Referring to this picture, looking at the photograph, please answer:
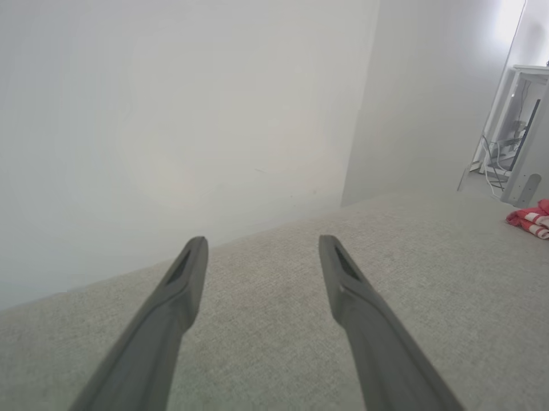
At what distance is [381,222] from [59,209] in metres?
0.379

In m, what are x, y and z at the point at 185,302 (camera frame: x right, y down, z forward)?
(-0.025, 0.027, 0.079)

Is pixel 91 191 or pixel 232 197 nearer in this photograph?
pixel 91 191

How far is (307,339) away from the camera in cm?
18.1

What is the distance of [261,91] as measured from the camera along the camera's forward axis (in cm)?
40.7

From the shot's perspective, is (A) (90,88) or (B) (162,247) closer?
(A) (90,88)

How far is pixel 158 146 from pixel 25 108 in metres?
0.134

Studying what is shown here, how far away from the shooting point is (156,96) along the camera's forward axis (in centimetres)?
32.2

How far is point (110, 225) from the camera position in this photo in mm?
343

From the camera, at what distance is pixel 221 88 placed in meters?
0.368

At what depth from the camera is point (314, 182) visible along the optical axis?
555 mm

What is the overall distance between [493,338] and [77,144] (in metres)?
0.405

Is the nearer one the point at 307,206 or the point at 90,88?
the point at 90,88

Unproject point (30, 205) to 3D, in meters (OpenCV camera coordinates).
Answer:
(-0.258, 0.001, 0.282)

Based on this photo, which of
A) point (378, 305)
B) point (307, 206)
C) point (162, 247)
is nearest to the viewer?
point (378, 305)

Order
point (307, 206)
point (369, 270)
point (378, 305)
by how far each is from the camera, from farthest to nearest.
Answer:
point (307, 206) → point (369, 270) → point (378, 305)

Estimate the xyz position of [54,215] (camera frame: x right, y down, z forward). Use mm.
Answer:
(-245, 11, 301)

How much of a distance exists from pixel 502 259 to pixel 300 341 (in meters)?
0.237

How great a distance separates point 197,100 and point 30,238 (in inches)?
9.80

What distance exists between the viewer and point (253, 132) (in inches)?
16.83

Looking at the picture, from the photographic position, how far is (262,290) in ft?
0.740

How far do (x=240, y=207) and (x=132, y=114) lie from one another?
21.3 centimetres

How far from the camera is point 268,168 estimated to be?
472mm
